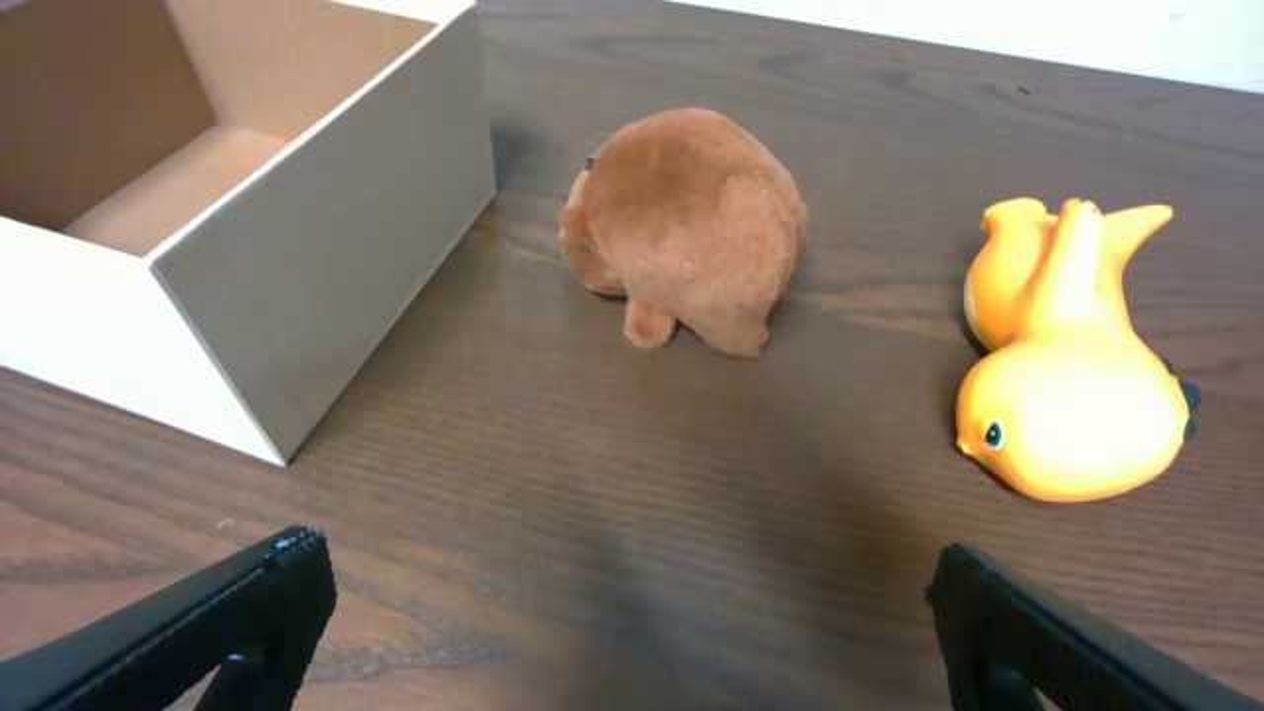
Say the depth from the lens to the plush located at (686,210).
9.6 inches.
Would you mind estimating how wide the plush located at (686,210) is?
3.9 inches.
